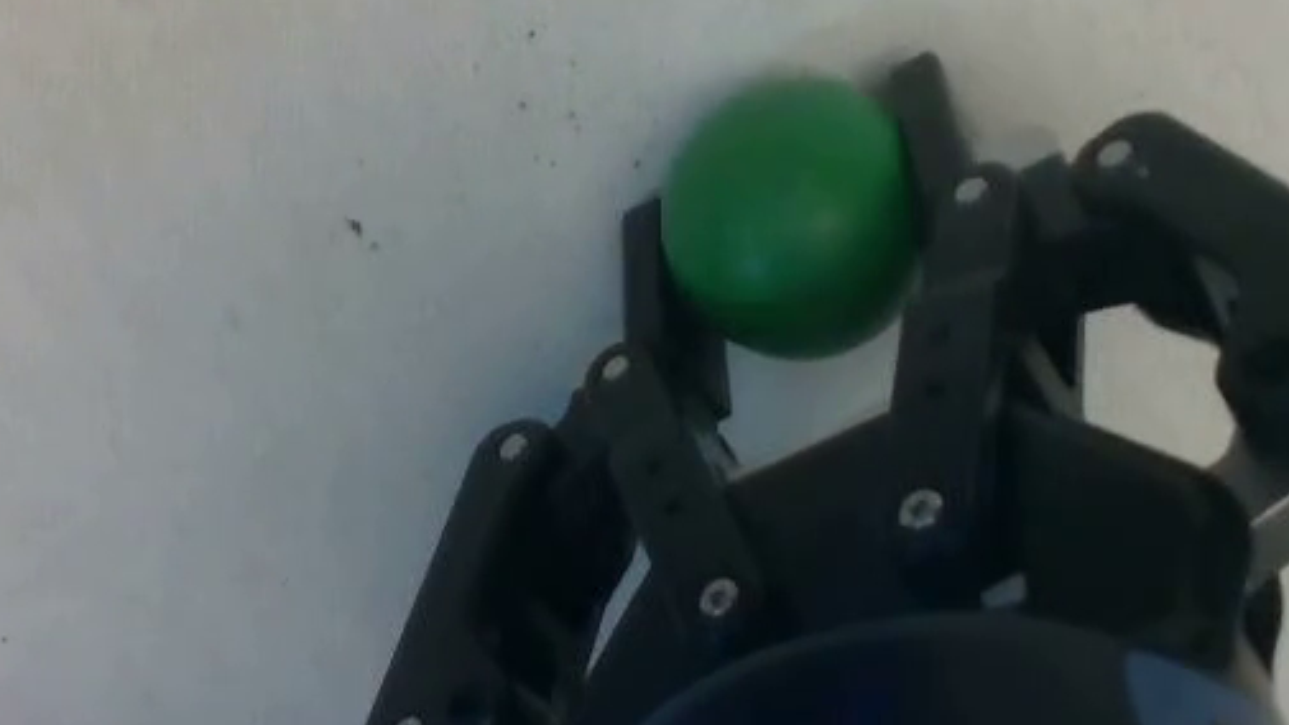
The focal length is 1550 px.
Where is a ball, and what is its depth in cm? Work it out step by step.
Position in the image: (792, 218)
Edge pixels: (771, 80), (811, 358)
Size in the image = √((811 - 771)² + (358 - 80)²) = 281 px
Physical size ≈ 4.3 cm
Depth = focal length · physical size / size in the image = 1550 · 4.3 / 281 = 23.7 cm
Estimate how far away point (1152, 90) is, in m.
0.261
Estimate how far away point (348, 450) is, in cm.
29.1
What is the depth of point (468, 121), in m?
0.254
